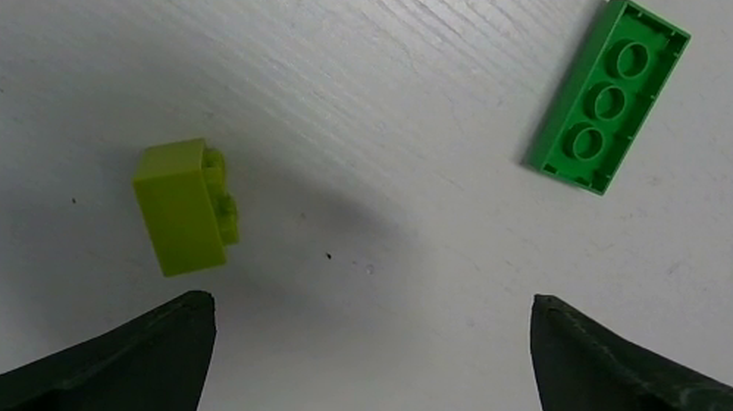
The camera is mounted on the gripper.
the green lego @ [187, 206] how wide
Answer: 2.6 centimetres
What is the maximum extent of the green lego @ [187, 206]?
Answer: 4.0 centimetres
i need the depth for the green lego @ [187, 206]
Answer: 16.5 centimetres
